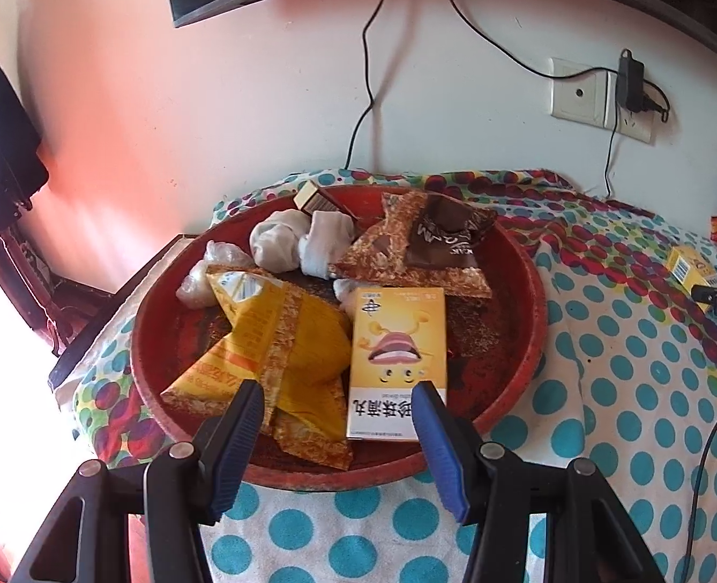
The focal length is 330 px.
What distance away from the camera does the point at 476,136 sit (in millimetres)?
403

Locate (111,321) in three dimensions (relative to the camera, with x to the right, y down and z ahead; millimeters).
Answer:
(-470, 56, 498)

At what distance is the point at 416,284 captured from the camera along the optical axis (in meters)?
0.220

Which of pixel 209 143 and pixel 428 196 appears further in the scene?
pixel 209 143

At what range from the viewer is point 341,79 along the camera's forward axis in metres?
0.407

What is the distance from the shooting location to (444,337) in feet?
0.558

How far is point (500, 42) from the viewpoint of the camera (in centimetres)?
30.2

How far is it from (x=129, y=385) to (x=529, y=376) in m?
0.288

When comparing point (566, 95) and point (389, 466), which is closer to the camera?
point (389, 466)

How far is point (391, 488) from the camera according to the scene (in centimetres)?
15.5

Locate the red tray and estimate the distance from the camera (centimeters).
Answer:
(529,356), 16.8 centimeters

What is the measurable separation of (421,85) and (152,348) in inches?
17.30

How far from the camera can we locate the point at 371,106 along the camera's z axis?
0.421 m

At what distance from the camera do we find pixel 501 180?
390mm

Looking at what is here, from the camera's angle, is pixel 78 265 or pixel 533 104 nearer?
pixel 533 104

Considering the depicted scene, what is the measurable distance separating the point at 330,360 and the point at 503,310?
0.484 feet

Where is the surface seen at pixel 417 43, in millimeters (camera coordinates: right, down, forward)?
(84, -328, 342)

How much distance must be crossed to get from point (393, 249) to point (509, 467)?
0.175 m

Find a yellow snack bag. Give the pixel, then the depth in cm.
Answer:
(266,350), 15.9 cm
